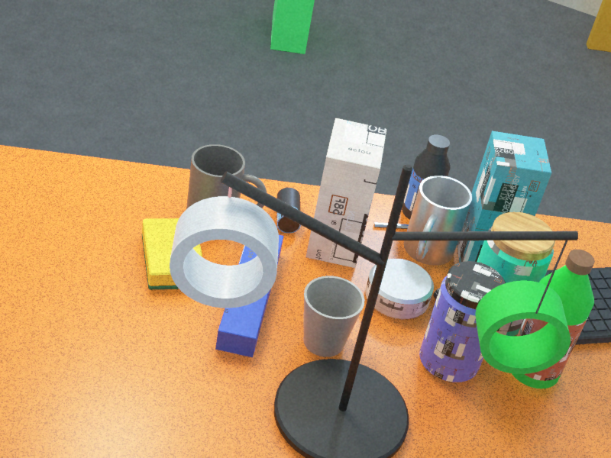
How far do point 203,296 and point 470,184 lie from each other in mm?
2075

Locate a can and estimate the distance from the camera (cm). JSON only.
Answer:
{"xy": [402, 289], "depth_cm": 131.5}

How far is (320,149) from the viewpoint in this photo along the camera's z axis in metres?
3.010

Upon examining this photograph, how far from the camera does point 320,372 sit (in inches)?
47.81

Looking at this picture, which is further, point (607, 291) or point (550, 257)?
point (607, 291)

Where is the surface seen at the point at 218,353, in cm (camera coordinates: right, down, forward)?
(-10.3, 14.9, 123.2)

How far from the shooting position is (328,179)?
130.0 centimetres

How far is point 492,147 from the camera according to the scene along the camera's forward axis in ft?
4.365

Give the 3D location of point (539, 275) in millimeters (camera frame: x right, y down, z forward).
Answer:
(285, 57, 1259)

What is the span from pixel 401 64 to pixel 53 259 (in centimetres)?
231.1

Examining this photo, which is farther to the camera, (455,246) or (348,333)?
(455,246)

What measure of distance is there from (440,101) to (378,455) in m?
2.299

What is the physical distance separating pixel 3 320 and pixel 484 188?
62.2 centimetres

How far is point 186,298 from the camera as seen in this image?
1.294m

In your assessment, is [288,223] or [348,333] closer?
[348,333]

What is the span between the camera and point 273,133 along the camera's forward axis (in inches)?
119.39

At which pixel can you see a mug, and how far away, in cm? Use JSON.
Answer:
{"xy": [438, 217], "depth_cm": 136.2}

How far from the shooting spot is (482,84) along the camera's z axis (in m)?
3.434

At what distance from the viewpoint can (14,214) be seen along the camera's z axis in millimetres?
1363
